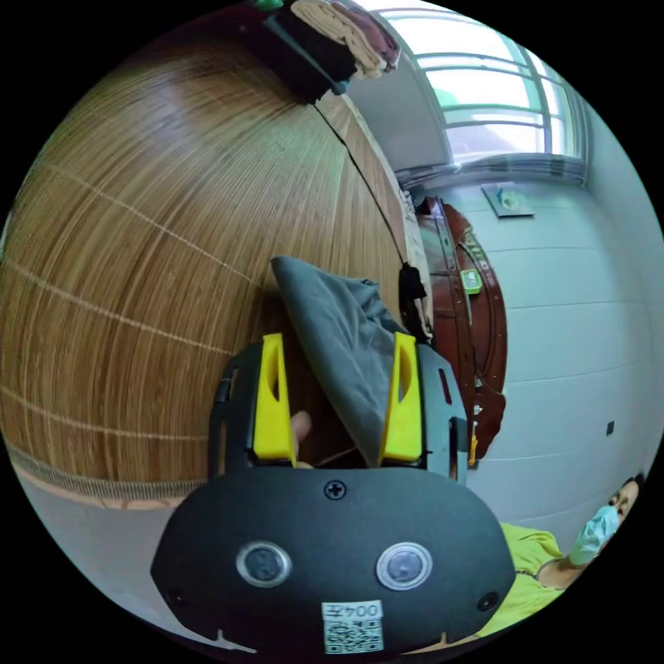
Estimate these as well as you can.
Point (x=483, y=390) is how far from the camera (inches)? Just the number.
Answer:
44.3
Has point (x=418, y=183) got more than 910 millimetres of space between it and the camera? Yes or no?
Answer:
Yes.
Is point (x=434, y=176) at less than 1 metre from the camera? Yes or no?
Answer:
No.
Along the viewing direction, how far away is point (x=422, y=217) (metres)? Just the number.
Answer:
1.612
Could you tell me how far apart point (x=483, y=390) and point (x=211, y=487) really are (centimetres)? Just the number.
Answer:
157.9
